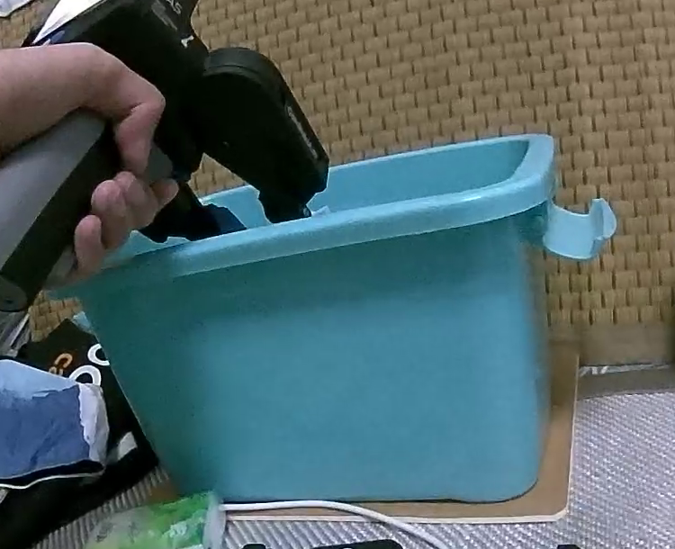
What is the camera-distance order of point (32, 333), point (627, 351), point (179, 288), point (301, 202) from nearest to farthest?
point (179, 288) → point (301, 202) → point (627, 351) → point (32, 333)

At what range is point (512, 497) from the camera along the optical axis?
30.3 cm

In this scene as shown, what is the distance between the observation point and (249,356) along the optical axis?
31.5 cm

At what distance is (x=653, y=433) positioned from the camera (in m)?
0.33

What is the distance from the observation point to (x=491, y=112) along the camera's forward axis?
459mm

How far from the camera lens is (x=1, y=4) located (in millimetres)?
590

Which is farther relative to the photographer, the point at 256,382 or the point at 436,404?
the point at 256,382

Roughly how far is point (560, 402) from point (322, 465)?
0.500ft

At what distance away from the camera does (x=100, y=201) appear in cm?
26.9

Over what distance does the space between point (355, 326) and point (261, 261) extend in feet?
0.16

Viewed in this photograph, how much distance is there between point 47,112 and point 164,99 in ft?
0.20

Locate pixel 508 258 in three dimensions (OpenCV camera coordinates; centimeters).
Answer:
(6.8, -0.7, 26.6)

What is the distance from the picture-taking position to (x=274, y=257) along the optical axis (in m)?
0.28

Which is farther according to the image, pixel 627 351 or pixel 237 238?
pixel 627 351

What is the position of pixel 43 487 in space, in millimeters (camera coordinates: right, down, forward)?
(-195, 129, 394)

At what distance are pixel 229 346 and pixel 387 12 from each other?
0.957 feet

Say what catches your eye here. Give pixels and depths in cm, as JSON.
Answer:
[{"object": "green tissue pack", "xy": [157, 545], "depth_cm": 30.0}, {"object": "bin", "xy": [337, 350], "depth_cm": 29.8}]

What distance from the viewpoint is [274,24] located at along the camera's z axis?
504 millimetres
